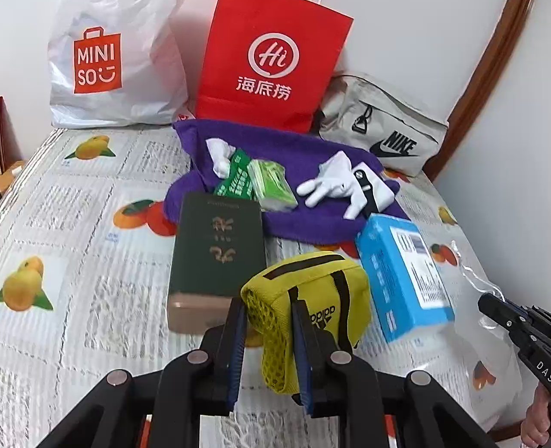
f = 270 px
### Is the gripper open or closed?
It looks closed on the yellow cloth item.

### Depth reading at the fruit-print tablecloth at pixel (55, 242)?
21.6cm

### The red paper bag at pixel (271, 61) or the purple towel at pixel (306, 221), which one's closer?
the purple towel

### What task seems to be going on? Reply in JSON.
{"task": "picking up or moving a yellow cloth item with black stripes"}

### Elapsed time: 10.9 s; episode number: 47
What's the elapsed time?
10.9 s

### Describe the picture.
A dark gripper holds a yellow cloth item with black stripes over a white table with a fruit pattern, where boxes, bags and a purple cloth with small items on it are laid out.

### So how far away from us is the point at pixel (388, 130) in this picture?
50.5cm

